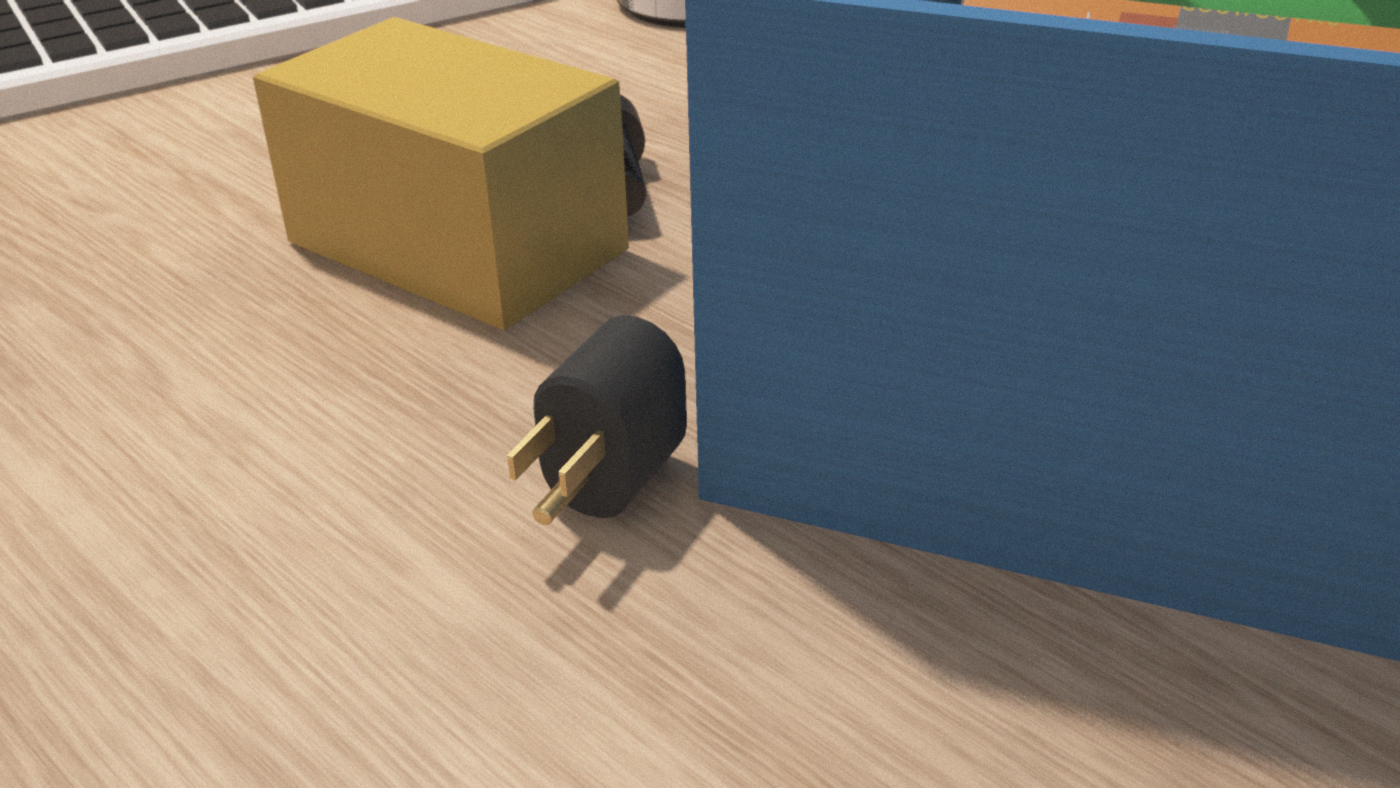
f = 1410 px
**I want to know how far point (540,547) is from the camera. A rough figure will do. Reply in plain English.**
Point (540,547) sits about 0.31 meters away.

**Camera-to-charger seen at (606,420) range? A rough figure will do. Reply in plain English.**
0.30 meters or so.

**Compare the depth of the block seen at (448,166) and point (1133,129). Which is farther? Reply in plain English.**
That would be the block seen at (448,166).

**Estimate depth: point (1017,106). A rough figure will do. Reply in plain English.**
Close to 0.24 meters.

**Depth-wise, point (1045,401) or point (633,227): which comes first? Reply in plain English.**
Point (1045,401), it seems.

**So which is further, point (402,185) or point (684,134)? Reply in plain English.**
Point (684,134).

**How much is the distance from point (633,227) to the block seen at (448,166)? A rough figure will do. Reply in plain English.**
About 0.08 meters, straight-line.

